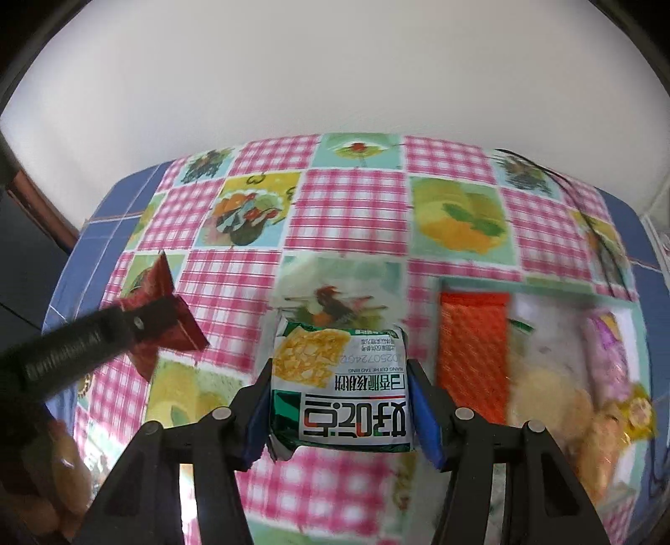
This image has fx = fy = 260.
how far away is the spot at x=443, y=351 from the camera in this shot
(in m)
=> 0.164 meters
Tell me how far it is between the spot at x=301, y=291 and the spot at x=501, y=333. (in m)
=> 0.169 meters
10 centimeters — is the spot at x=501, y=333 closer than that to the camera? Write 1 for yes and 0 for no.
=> 0
